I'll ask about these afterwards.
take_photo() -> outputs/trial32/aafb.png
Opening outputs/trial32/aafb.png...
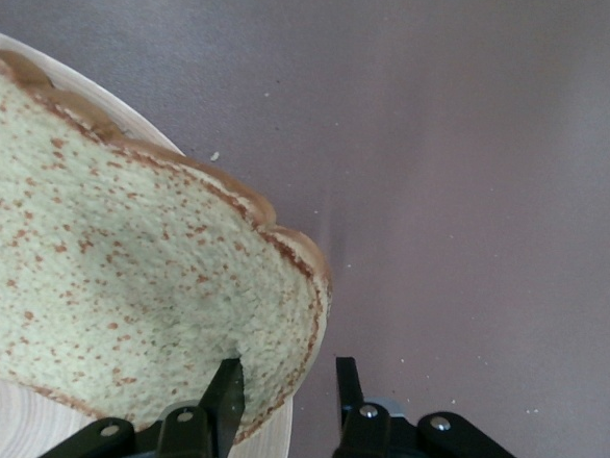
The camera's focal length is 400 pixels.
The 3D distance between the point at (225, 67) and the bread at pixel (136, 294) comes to 0.11 m.
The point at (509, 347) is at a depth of 0.23 m.
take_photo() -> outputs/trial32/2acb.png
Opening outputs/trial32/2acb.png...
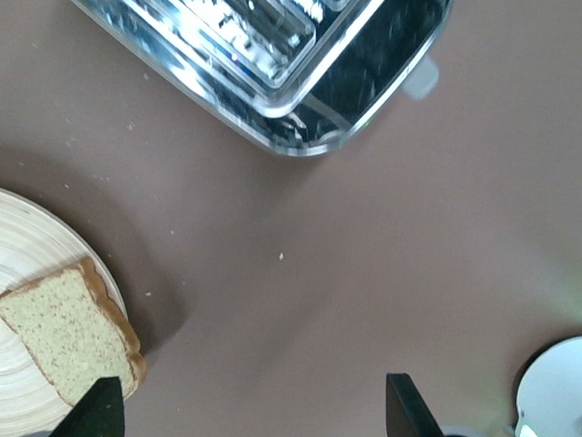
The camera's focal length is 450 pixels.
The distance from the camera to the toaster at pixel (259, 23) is 0.30 m.
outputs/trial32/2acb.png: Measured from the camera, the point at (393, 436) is 0.14 m away.
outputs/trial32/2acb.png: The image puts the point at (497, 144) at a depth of 0.45 m.
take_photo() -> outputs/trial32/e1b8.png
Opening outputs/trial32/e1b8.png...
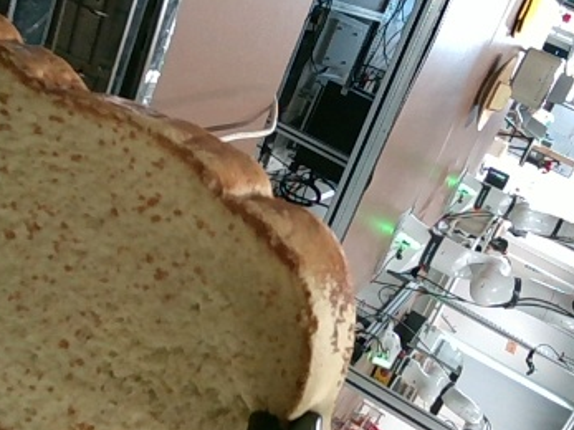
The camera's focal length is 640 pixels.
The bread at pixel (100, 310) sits 0.17 m from the camera.
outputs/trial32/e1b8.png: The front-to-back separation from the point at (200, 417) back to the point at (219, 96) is 0.52 m.
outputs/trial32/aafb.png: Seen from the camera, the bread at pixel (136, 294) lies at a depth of 0.14 m.
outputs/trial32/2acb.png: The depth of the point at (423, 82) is 0.30 m.
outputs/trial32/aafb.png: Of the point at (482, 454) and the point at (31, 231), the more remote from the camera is the point at (31, 231).
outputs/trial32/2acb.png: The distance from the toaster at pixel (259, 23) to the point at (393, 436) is 0.27 m.
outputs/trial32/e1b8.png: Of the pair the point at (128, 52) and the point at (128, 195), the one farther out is the point at (128, 52).
